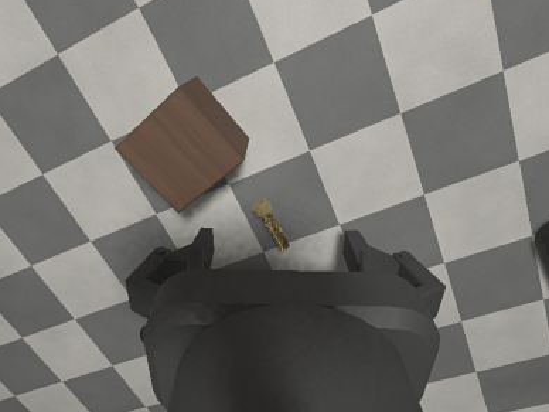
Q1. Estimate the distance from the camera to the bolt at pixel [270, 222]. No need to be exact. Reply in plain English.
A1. From the lens, the bolt at pixel [270, 222] is about 0.19 metres away.

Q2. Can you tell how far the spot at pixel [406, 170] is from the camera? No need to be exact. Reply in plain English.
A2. Seen from the camera, the spot at pixel [406, 170] lies at a depth of 0.19 metres.

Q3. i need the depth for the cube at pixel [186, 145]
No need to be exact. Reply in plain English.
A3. In camera coordinates, the cube at pixel [186, 145] has a depth of 0.15 metres.

